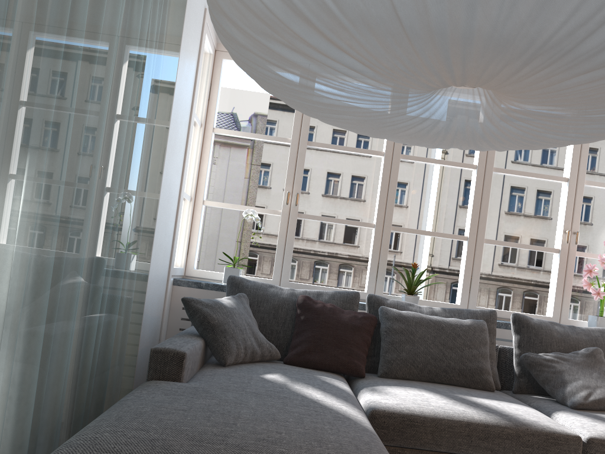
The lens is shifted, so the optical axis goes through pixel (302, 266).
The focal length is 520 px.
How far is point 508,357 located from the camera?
3240 mm

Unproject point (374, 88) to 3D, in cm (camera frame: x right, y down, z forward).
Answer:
(19, -47, 139)

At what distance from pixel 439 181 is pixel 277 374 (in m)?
53.7

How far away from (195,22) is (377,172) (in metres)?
56.3

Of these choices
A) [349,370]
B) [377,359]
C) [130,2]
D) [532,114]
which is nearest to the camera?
[532,114]

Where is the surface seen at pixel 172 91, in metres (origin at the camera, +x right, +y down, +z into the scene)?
(-0.69, -0.93, 2.79)

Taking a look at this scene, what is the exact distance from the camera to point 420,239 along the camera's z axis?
5608 centimetres

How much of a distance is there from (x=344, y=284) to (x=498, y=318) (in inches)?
2155

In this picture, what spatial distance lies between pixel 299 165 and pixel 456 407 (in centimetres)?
208

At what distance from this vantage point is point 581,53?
107 centimetres

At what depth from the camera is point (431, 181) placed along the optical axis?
184 feet

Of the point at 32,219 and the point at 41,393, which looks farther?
the point at 41,393

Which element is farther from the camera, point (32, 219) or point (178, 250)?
point (178, 250)

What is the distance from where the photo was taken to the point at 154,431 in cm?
150

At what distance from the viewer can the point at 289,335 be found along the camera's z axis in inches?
119

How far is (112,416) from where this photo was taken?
1.60m

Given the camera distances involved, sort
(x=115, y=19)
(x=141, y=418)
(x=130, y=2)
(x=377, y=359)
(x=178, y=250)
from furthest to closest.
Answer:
1. (x=178, y=250)
2. (x=377, y=359)
3. (x=130, y=2)
4. (x=115, y=19)
5. (x=141, y=418)

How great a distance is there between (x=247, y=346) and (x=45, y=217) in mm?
1379

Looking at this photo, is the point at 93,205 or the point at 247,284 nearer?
the point at 93,205

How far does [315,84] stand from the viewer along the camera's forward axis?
1449 millimetres

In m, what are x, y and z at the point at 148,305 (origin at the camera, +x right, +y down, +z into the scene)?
(-0.85, 0.22, 2.88)

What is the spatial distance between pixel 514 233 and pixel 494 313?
5091 cm

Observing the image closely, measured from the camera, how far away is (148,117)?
2.42 metres
